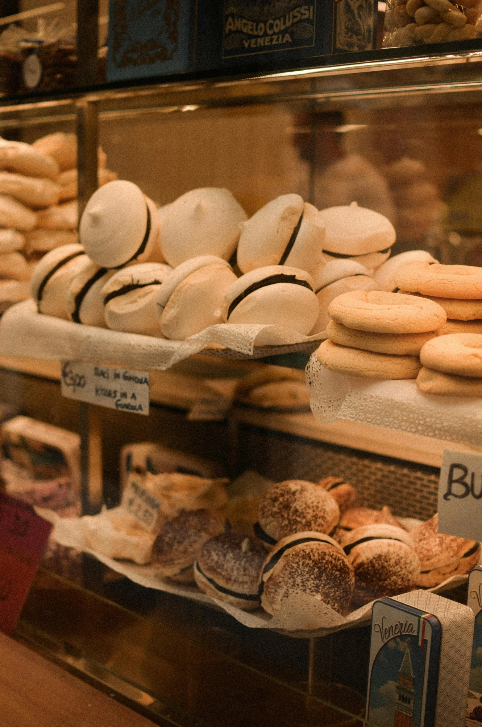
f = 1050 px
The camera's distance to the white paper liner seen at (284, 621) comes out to 83.4cm.
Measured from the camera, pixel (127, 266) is 96.6cm away.
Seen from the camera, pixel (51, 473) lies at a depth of 122.5cm.
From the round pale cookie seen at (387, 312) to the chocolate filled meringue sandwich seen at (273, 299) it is 12.3cm.
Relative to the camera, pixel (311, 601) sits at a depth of 82.6cm.
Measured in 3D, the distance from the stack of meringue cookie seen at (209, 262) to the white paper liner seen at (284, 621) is 30.2cm.
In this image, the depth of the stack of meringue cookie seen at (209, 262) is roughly 88.7cm.
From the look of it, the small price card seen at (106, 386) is 98.6cm from the camera.
